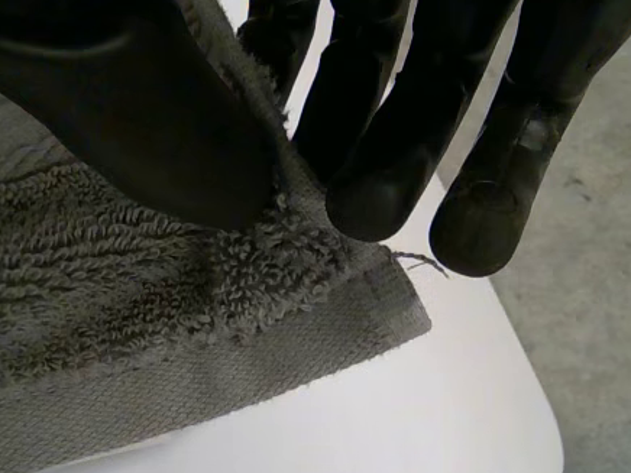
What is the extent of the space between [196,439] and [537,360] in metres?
0.449

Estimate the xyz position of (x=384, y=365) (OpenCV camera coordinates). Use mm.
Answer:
(41, 77, 339)

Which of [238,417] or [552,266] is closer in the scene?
[238,417]

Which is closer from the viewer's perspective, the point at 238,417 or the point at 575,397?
the point at 238,417

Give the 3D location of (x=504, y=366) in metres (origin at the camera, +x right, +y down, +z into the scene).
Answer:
(0.169, 0.117, 0.508)

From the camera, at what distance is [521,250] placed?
55.0 cm

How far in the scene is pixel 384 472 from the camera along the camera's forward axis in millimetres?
299

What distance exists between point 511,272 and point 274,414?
0.378 m

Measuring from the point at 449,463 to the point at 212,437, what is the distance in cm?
20.3

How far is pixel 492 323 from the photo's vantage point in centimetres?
52.6

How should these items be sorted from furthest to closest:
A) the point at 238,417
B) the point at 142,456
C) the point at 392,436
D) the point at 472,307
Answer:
the point at 472,307
the point at 392,436
the point at 238,417
the point at 142,456

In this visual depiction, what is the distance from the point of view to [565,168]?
51.5cm

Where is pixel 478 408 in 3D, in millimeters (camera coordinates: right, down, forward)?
(124, 131, 430)

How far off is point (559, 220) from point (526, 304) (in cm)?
8.8

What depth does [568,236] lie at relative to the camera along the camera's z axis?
0.528m

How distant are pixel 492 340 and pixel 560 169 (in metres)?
0.163

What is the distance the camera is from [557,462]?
52.8cm

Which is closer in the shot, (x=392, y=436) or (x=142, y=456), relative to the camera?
(x=142, y=456)

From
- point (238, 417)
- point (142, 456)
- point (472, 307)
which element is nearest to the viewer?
point (142, 456)

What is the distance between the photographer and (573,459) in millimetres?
575

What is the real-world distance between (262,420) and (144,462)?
6.3 centimetres

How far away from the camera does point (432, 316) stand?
42.5 cm

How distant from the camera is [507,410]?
47.6cm
